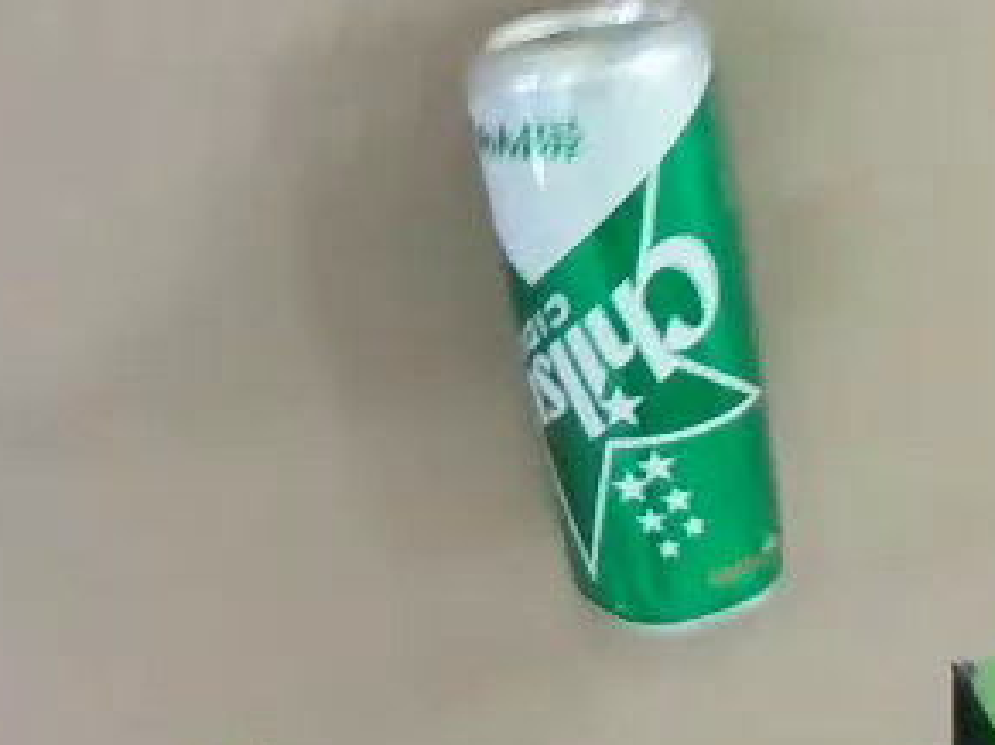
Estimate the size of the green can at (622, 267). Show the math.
Real size ≈ 13.4 cm
Opposite edges: (579, 9), (682, 626)
Size in pixels = √((682 - 579)² + (626 - 9)²) = 626 px
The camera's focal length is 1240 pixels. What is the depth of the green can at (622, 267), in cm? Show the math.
Depth = focal length × real size / size in pixels = 1240 × 13.4 / 626 = 26.5 cm
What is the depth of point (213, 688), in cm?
30.7
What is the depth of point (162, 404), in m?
0.276
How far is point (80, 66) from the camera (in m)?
0.244
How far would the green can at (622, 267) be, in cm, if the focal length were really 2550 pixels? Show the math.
Depth = focal length × real size / size in pixels = 2550 × 13.4 / 626 = 54.6 cm
